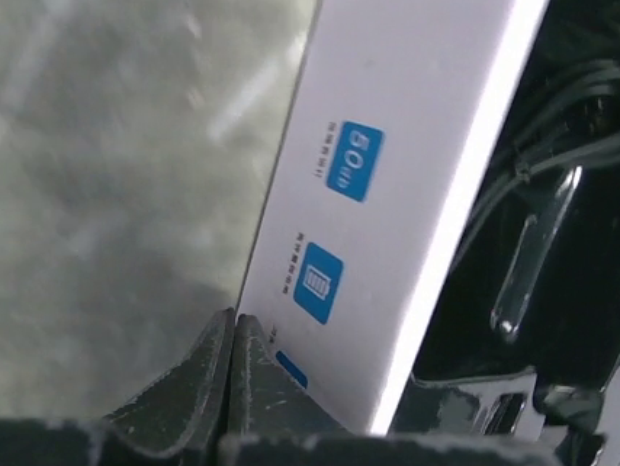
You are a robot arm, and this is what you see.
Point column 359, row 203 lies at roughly 4.8 inches from the camera.
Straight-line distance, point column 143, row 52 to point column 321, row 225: 2.2 inches.
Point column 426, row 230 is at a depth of 4.3 inches.
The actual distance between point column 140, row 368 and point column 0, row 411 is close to 1.4 inches.
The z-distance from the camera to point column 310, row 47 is 5.5 inches.
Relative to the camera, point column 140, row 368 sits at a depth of 6.0 inches.
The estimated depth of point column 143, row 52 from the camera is 5.0 inches.
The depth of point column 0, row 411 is 5.3 inches.
